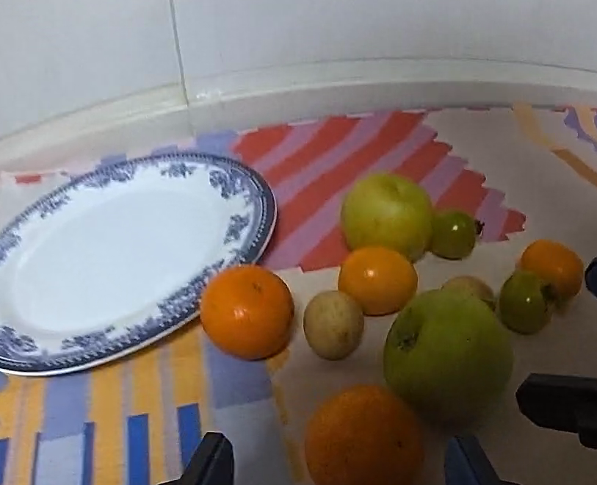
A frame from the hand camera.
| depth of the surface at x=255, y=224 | 26 cm. |
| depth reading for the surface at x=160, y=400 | 18 cm. |
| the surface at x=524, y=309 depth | 19 cm. |
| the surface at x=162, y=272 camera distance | 25 cm. |
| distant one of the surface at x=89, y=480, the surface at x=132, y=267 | The surface at x=132, y=267. |
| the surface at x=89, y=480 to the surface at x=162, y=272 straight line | 13 cm. |
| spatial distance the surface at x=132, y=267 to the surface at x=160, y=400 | 10 cm. |
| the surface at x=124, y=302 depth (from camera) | 23 cm. |
